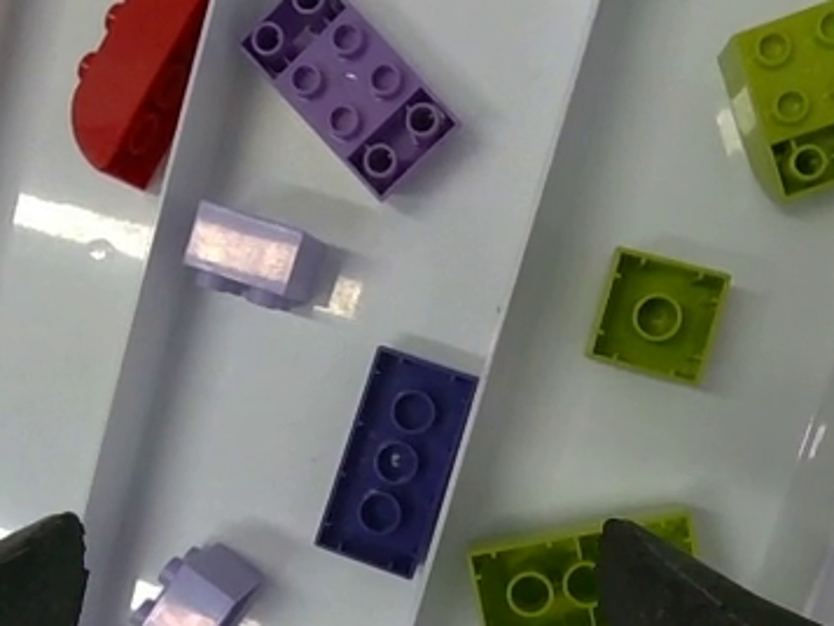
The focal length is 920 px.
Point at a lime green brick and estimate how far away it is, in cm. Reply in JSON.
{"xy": [659, 307], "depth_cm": 25.8}
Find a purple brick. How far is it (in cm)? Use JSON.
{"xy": [405, 440], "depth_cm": 27.6}
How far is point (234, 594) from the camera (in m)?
0.268
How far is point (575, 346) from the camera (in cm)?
27.7
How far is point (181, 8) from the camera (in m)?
0.255
